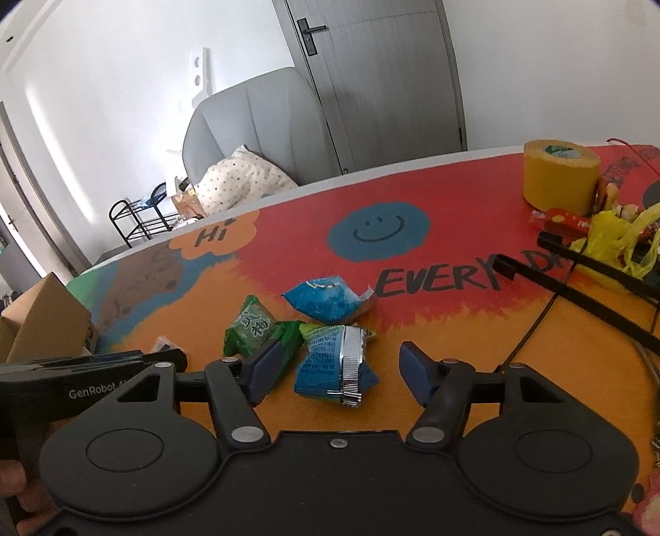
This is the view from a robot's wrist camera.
From the look of it, point x=126, y=137 is 63.4 inches from the camera.
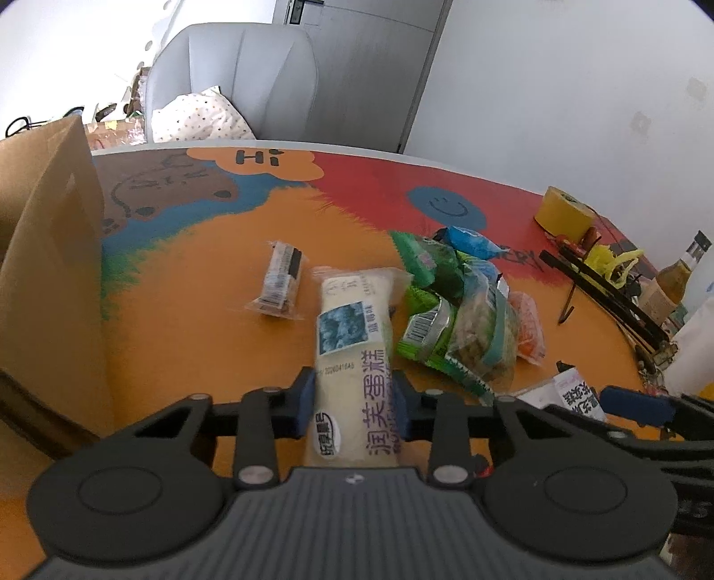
From the look of it, point x=246, y=115 is 30.6 inches from the camera.
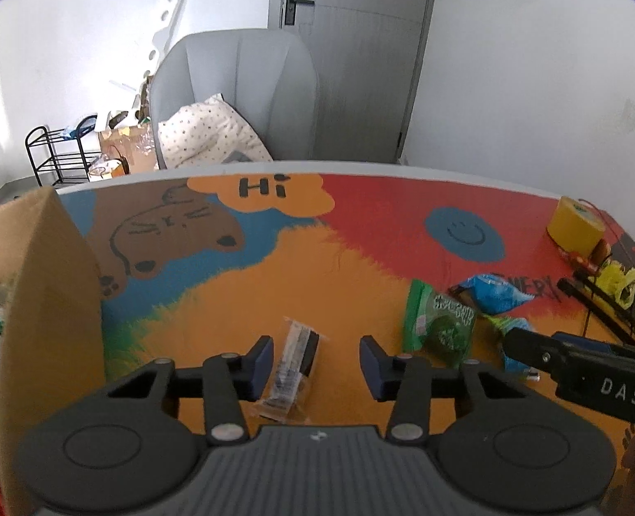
From the look of it, point x=384, y=168 is 15.0 inches from the camera.
